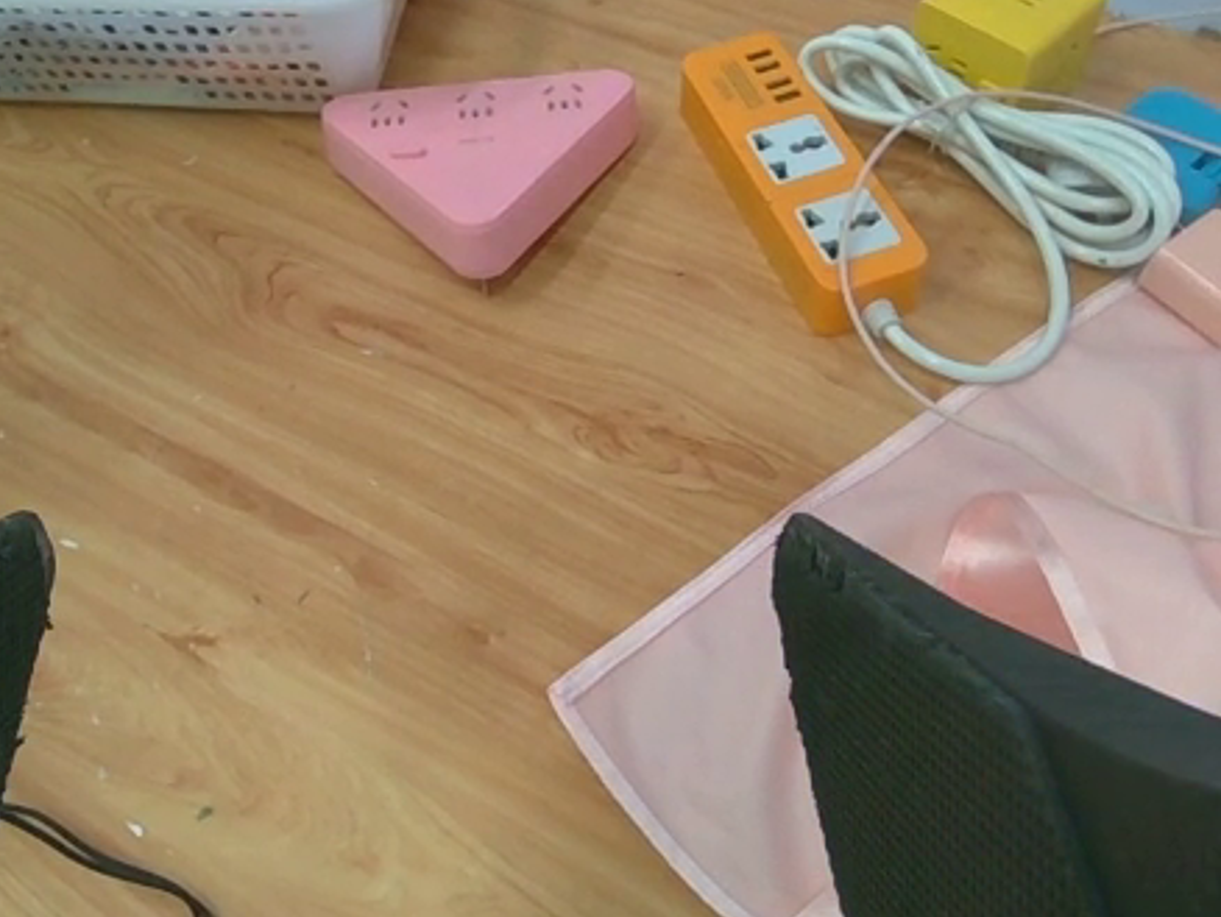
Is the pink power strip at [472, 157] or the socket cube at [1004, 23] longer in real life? the pink power strip
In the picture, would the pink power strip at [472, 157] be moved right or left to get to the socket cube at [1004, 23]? right
